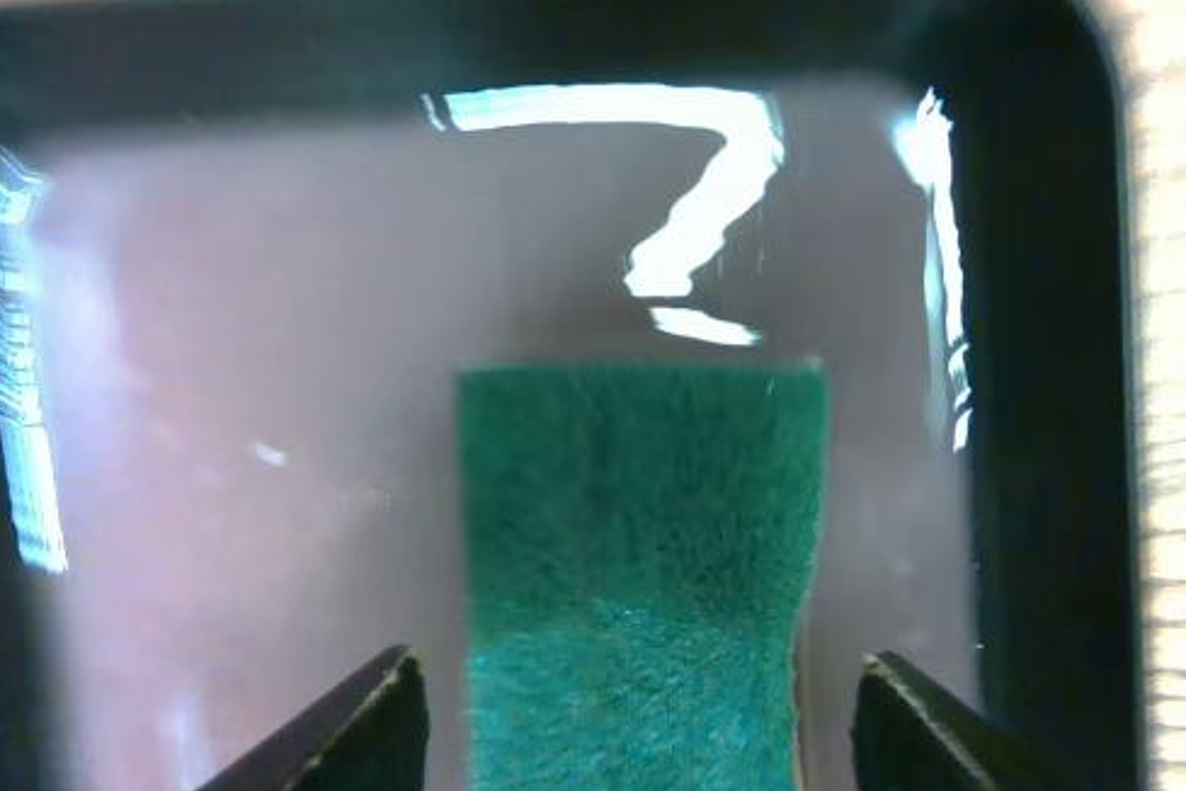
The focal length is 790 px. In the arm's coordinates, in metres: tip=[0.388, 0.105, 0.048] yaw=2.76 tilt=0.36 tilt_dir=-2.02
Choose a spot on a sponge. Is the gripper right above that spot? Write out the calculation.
Sponge: pixel (641, 467)
Going straight down, the gripper lands at: (633, 626)
Offset right in the image ~ 0.001 m
Offset up in the image ~ 0.023 m
Image right, in the arm's axes = (cos(yaw), sin(yaw)) = (cos(2.76), sin(2.76)) = (-0.928, 0.372)
Image up, in the arm's axes = (-sin(yaw), cos(yaw)) = (-0.372, -0.928)
Move = offset right * image right + offset up * image up = 0.001 * (-0.928, 0.372) + 0.023 * (-0.372, -0.928) = (-0.009, -0.021) m
New position = tip + move = (0.388, 0.105) + (-0.009, -0.021) = (0.379, 0.084) m
Length of the move = sqrt((-0.009)**2 + (-0.021)**2) = 0.023 m
Lined up (within 0.02 m)? 0.023 >= 0.02, so no
